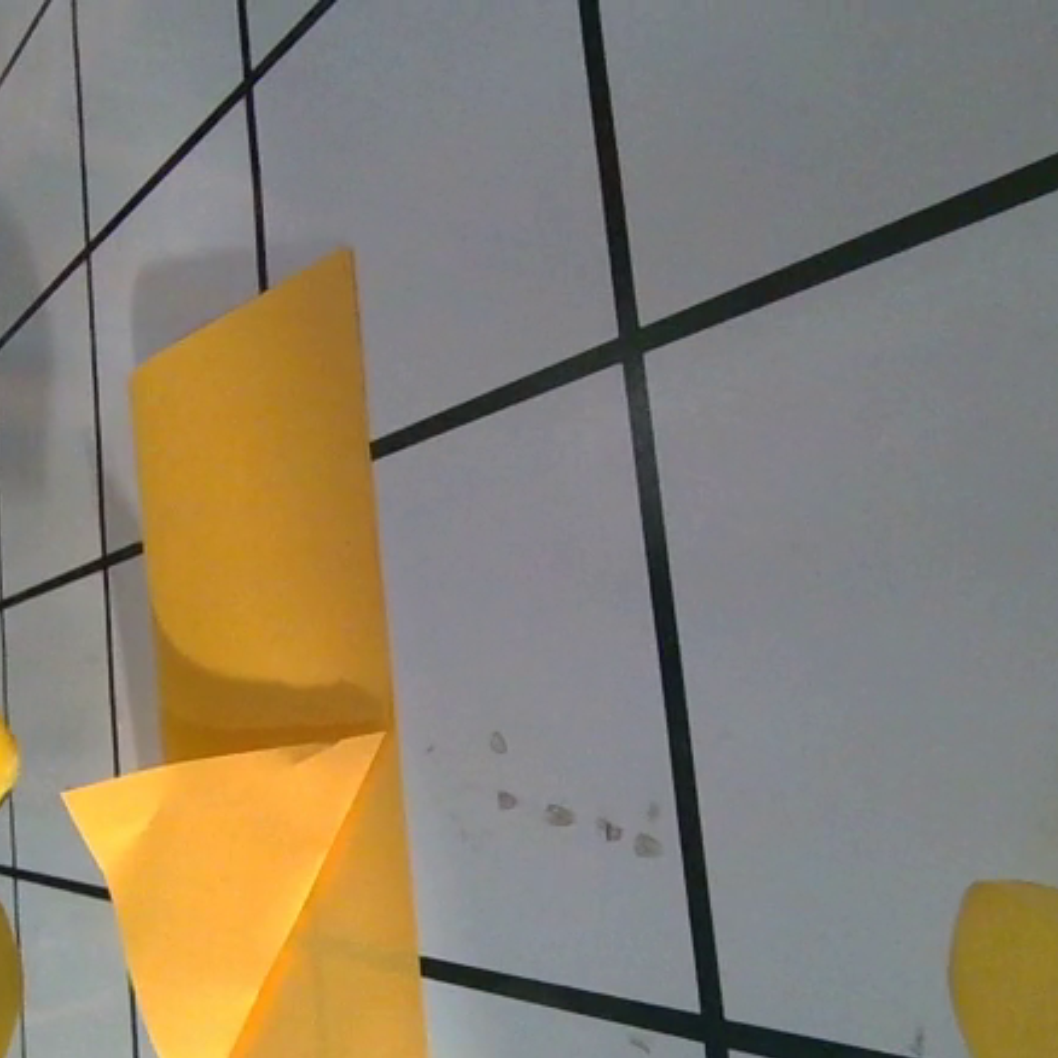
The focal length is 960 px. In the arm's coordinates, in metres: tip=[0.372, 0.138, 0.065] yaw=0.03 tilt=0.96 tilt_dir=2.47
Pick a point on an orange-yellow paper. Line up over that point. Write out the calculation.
Orange-yellow paper: at (250, 856)
Where the gripper would land: (763, 865)
Error right in the image ≈ -0.123 m
Error up in the image ≈ -0.013 m
Image right, in the arm's axes = (cos(yaw), sin(yaw)) = (cos(0.03), sin(0.03)) = (1.000, 0.030)
Image up, in the arm's axes = (-sin(yaw), cos(yaw)) = (-0.030, 1.000)
Move = error right · image right + error up · image up = -0.123 · (1.000, 0.030) + (-0.013) · (-0.030, 1.000) = (-0.123, -0.017) m
Target = tip + move = (0.372, 0.138) + (-0.123, -0.017) = (0.249, 0.121) m
Length of the move = √((-0.123)² + (-0.017)²) = 0.124 m
Lined up to begin with (within 0.02 m)? 0.124 ≥ 0.02, so no
